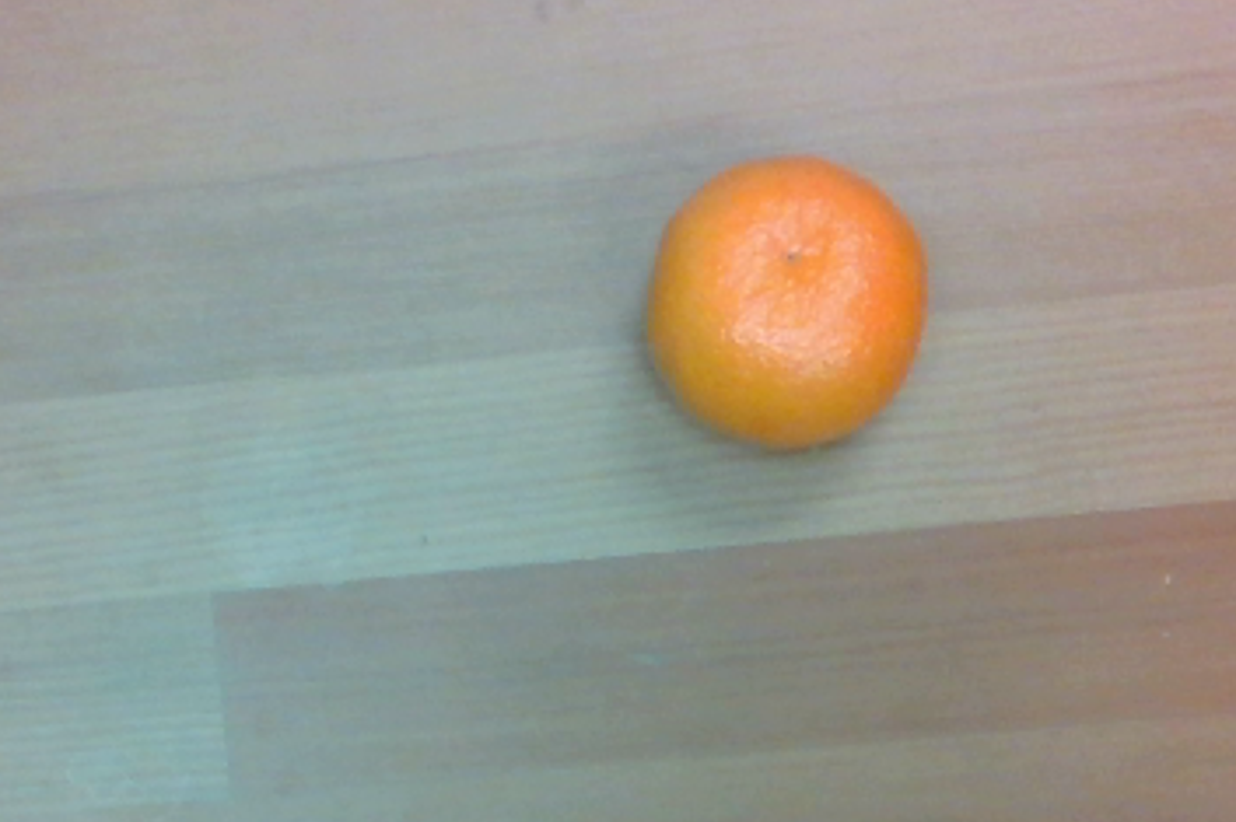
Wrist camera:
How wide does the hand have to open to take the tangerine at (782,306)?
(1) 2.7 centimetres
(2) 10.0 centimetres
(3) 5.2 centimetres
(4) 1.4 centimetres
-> 3
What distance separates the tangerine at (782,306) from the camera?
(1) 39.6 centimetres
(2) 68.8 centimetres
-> 1
